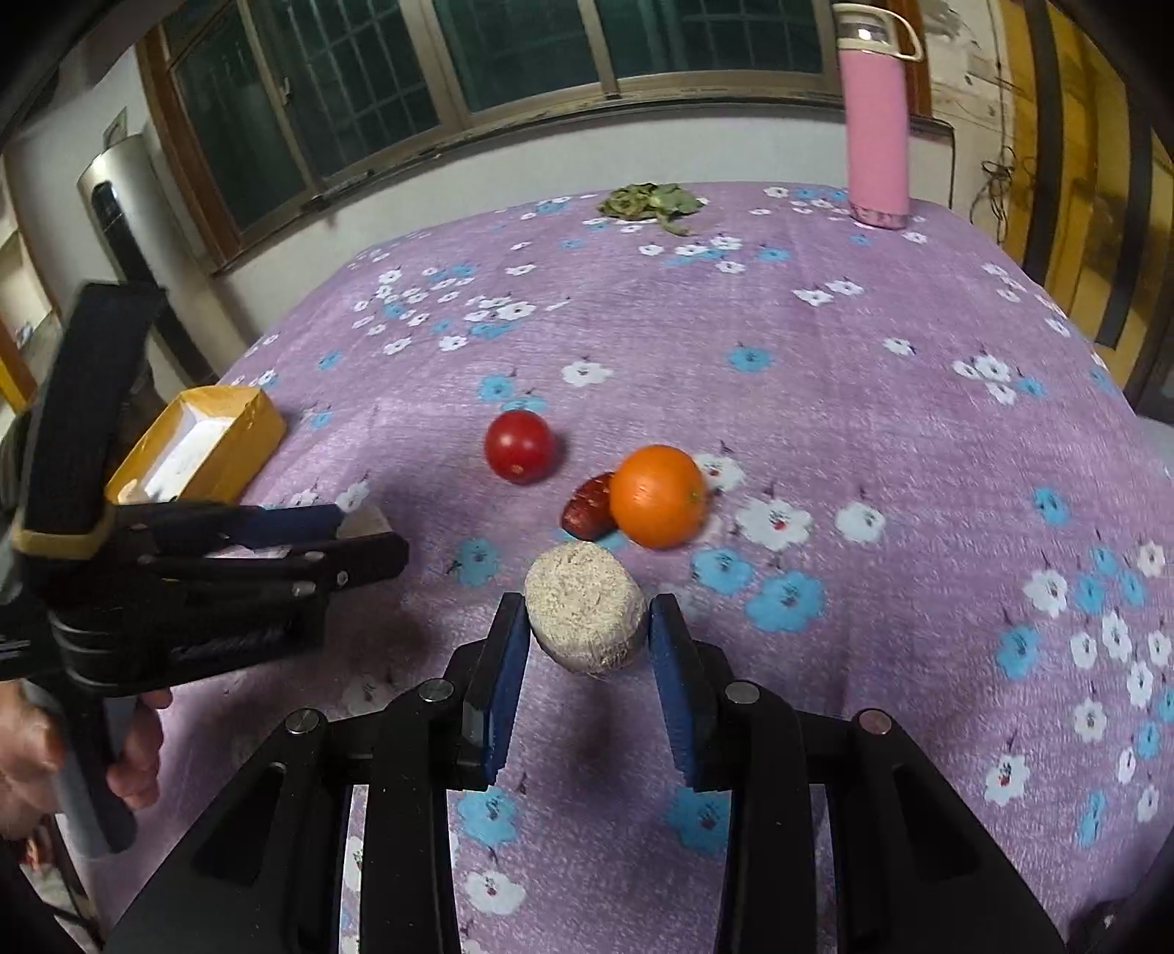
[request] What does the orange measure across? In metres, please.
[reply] 0.032
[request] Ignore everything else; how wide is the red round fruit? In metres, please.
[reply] 0.030
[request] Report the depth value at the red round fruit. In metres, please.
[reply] 0.177
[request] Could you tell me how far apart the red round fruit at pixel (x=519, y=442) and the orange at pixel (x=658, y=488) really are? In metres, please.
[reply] 0.064
